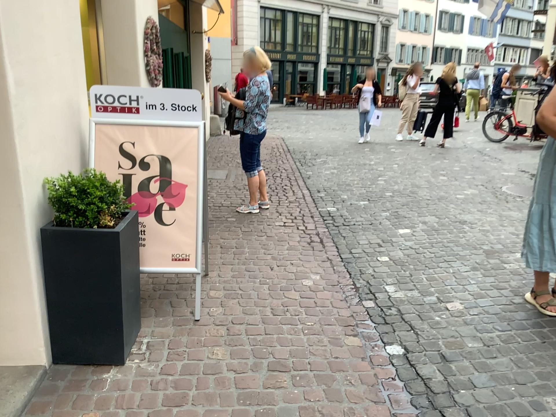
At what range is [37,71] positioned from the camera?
2096 millimetres

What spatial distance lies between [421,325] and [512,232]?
204 cm

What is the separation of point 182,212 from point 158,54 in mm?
2498

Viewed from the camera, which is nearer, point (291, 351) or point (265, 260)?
point (291, 351)

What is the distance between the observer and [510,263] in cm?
357

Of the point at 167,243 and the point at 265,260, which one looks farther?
the point at 265,260

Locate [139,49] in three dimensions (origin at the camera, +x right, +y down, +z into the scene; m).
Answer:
(-1.22, -1.44, 4.20)

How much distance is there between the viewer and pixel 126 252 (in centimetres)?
226

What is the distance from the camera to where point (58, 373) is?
86.5 inches

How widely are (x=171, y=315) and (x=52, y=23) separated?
169 centimetres

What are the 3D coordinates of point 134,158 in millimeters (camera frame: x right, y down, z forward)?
(-814, -294, 2713)

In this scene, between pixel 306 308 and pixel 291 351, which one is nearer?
pixel 291 351

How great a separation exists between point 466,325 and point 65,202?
2.30m

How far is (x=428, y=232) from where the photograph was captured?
4316 millimetres

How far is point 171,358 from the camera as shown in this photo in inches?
92.7

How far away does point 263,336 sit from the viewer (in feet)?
8.52

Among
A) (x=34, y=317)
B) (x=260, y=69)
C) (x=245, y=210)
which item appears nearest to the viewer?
(x=34, y=317)

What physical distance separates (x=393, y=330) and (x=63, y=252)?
6.06 ft

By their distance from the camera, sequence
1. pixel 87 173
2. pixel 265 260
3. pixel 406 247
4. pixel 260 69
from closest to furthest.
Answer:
pixel 87 173 → pixel 265 260 → pixel 406 247 → pixel 260 69

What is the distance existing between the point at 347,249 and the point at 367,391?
1853 mm

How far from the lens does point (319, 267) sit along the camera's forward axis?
361 cm

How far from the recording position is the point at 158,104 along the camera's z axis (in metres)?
2.70

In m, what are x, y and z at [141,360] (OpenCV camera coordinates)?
(-0.67, 0.76, 2.33)
